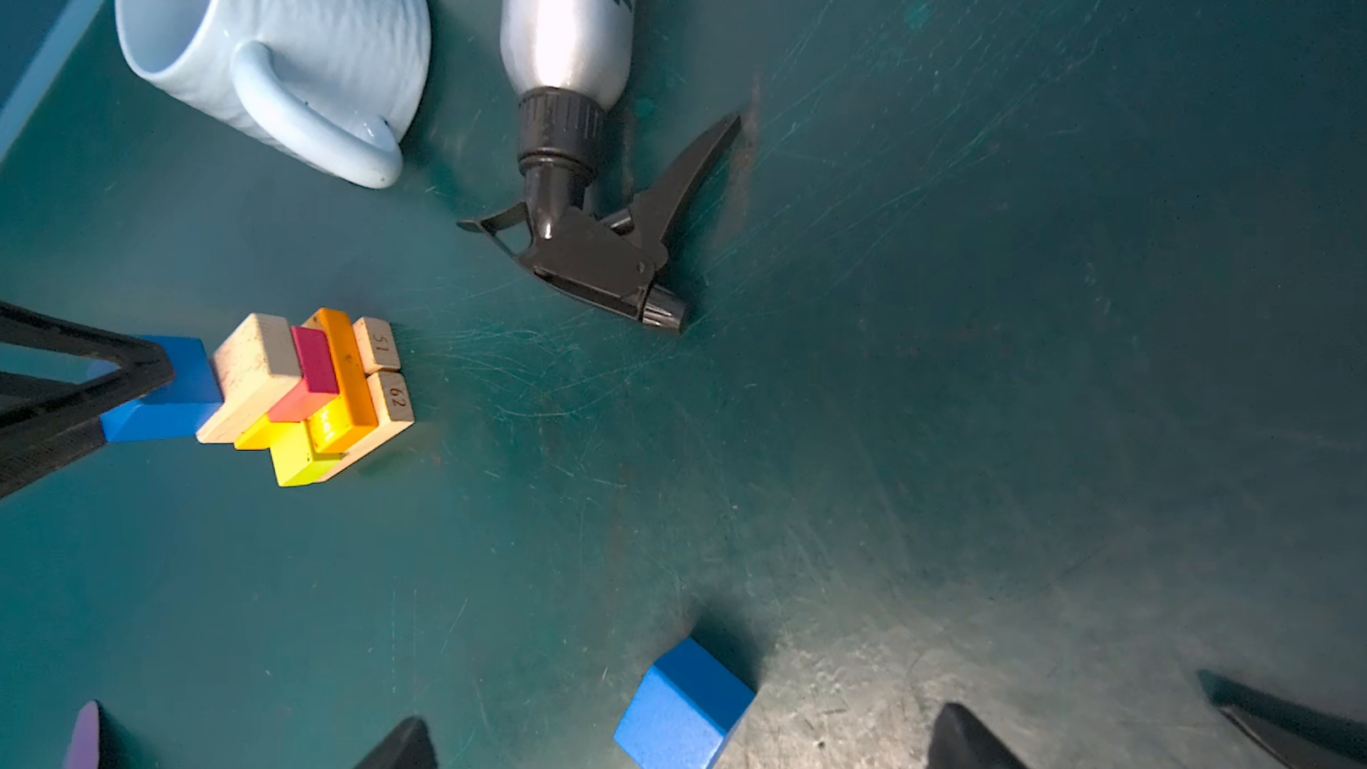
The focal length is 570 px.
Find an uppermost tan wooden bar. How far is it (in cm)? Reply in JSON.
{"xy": [257, 374], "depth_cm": 23.4}
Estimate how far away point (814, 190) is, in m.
0.191
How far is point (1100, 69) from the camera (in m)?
0.156
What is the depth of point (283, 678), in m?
0.314
